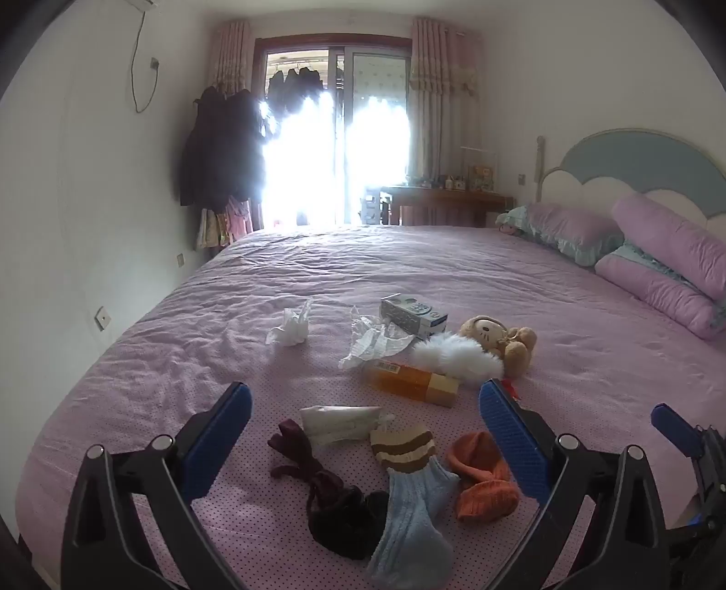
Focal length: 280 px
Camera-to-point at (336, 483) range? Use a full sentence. The point at (336, 483) sits 7.6 inches from the camera.
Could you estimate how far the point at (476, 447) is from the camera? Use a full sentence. The point at (476, 447) lies at roughly 8.8 inches from the camera.
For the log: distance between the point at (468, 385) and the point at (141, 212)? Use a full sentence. distance from the point at (468, 385) to the point at (141, 212) is roughly 73.7 inches
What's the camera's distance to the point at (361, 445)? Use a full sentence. The camera sees the point at (361, 445) at a depth of 10.0 inches.
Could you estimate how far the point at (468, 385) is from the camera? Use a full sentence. The camera is separated from the point at (468, 385) by 12.9 inches.
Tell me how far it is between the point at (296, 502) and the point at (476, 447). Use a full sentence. Measured in 3D, the distance from the point at (296, 502) to the point at (476, 447) is 6.8 inches.
